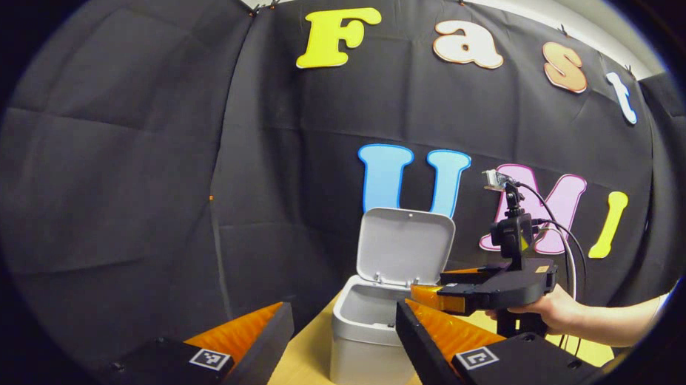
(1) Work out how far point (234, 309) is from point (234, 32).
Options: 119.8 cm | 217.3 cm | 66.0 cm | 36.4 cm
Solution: 119.8 cm
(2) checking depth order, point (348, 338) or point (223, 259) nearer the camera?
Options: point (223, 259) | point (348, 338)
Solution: point (348, 338)
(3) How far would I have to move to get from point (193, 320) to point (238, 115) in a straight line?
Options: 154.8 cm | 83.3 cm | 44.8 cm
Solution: 83.3 cm
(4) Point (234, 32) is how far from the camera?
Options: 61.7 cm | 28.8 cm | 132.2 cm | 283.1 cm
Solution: 61.7 cm
